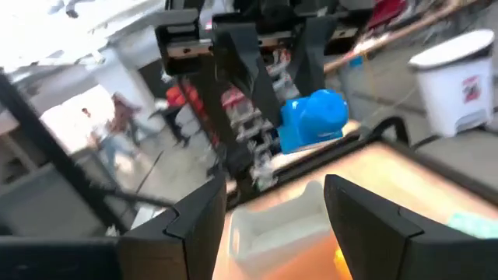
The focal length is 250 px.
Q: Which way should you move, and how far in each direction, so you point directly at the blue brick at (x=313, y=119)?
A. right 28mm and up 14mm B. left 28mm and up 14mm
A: A
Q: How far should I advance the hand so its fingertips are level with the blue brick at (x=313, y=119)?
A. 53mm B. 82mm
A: A
